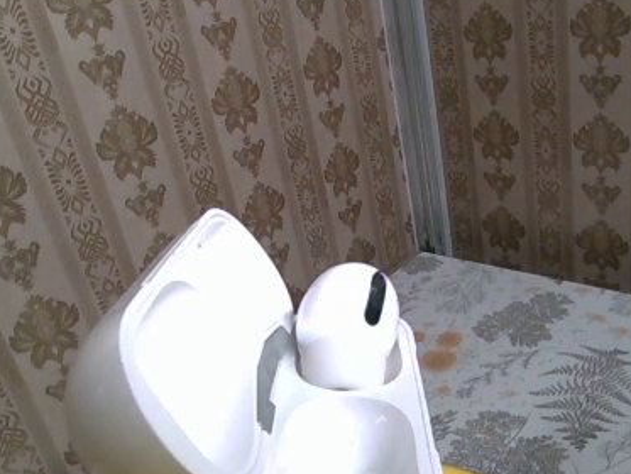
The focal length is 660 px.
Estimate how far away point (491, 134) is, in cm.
88.2
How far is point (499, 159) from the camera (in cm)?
89.2
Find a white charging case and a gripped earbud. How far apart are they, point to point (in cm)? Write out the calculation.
White charging case: at (183, 369), depth ≈ 6.7 cm
Gripped earbud: at (349, 312), depth ≈ 9.2 cm
Gap across the image ≈ 1.8 cm
Depth gap = 9.2 - 6.7 = 2.5 cm
Distance = sqrt(gap across the image^2 + depth gap^2) = sqrt(1.8^2 + 2.5^2) = 3.1 cm
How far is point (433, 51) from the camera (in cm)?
88.6
